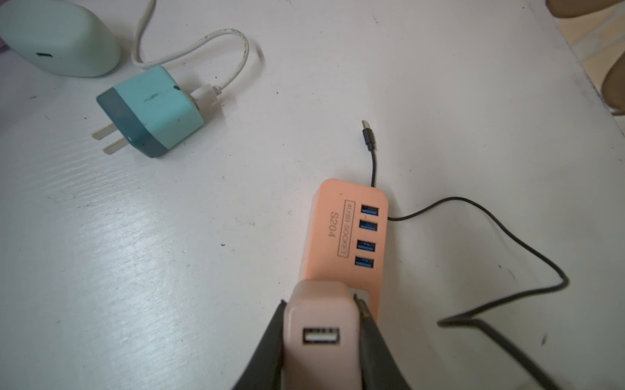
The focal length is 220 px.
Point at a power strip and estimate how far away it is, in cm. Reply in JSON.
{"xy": [346, 237], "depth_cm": 14.0}
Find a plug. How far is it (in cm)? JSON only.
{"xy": [150, 110], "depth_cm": 14.2}
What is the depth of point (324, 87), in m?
0.195
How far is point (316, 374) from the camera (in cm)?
7.3
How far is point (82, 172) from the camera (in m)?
0.151
